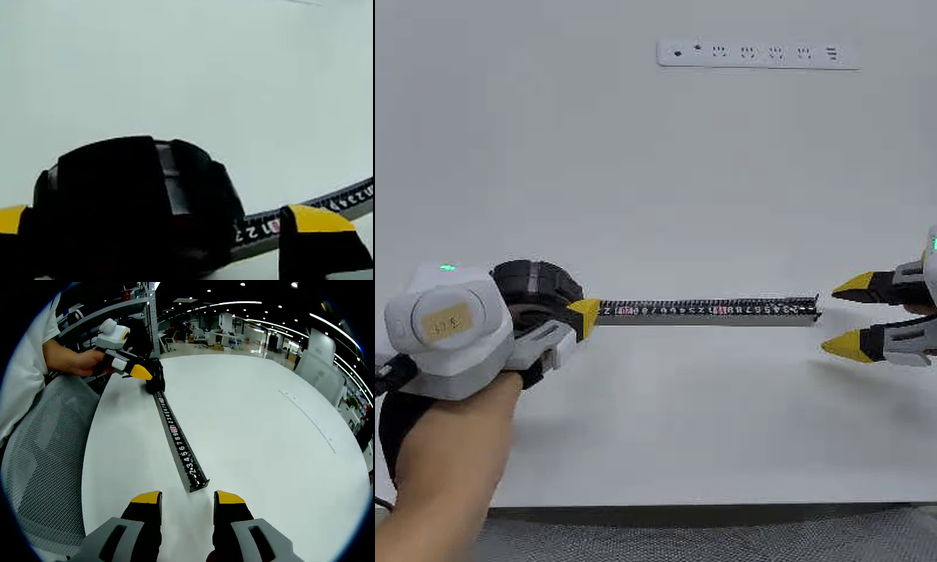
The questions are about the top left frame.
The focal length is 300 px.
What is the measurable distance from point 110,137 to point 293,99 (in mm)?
182

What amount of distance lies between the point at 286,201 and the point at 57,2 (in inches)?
13.57

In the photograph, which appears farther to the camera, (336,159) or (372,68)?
(372,68)

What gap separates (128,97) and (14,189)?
0.388 feet

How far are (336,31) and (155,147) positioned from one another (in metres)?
0.475

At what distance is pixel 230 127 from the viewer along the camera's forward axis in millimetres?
240

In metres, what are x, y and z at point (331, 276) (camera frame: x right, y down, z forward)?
(0.042, 0.042, 0.074)

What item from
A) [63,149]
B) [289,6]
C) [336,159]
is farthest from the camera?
[289,6]

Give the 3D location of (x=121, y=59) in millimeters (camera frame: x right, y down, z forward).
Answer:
(-62, -75, 271)

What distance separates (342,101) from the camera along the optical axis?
0.300 metres

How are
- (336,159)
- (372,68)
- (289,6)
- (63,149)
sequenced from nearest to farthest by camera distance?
(63,149) → (336,159) → (372,68) → (289,6)

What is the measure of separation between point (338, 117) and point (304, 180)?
0.342 ft

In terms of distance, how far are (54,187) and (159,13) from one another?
311 mm

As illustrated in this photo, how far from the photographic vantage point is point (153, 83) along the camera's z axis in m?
0.258

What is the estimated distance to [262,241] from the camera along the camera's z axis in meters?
0.169

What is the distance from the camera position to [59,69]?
0.244 metres

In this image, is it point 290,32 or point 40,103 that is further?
point 290,32

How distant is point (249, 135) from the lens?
239mm

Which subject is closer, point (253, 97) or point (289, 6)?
point (253, 97)

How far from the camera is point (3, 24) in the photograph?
0.270m

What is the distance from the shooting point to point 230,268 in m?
0.162

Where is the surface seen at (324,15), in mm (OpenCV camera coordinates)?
(270, -226, 491)

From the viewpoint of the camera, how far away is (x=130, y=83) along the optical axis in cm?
25.1
